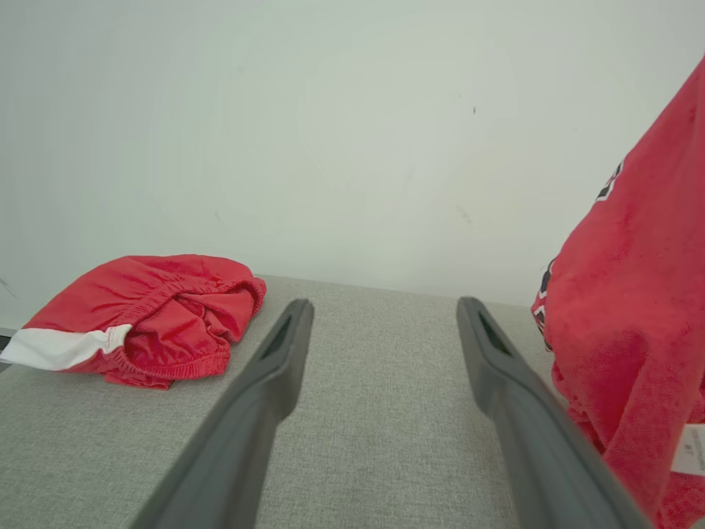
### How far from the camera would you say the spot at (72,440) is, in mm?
241 millimetres

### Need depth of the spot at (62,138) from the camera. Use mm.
644 millimetres

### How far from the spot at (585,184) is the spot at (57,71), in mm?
895 millimetres

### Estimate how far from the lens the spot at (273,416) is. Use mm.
77 millimetres

